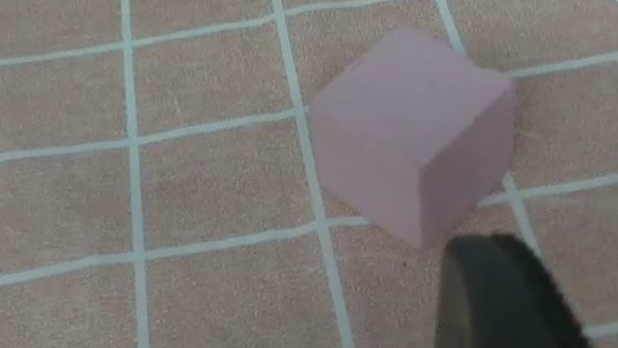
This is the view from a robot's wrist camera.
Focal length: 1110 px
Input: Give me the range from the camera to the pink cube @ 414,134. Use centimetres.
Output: Roughly 24.9cm
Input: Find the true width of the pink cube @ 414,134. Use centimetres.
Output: Roughly 4.9cm
